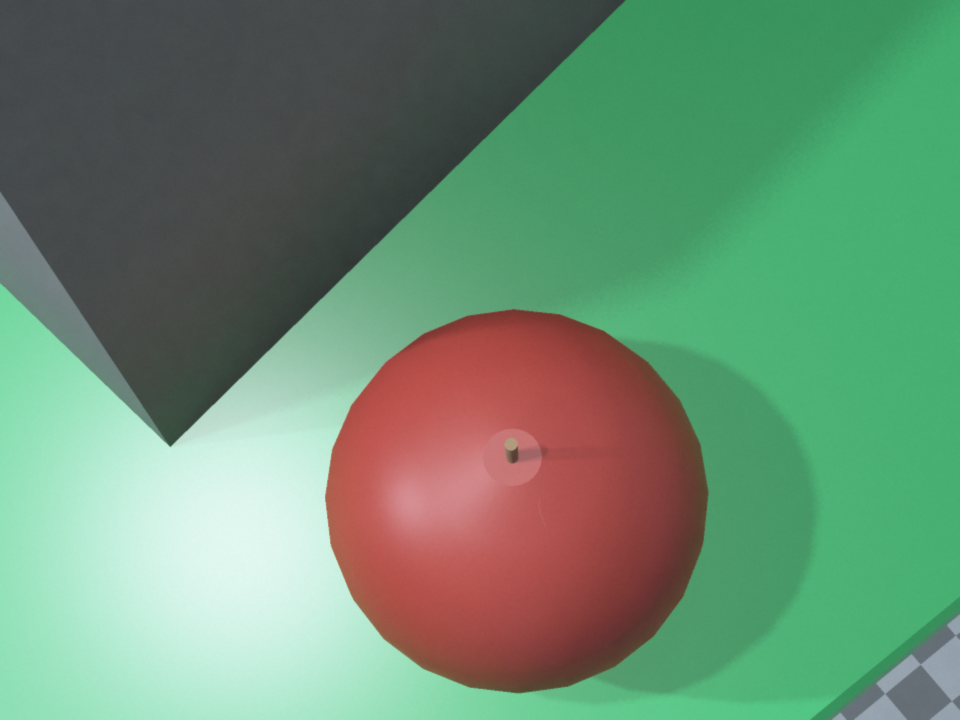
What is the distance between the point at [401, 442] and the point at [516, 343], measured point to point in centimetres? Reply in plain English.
Just about 3.1 centimetres.
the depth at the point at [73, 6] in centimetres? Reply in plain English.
35.1 centimetres, roughly.
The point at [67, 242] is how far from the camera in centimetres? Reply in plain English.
It's 41.0 centimetres away.
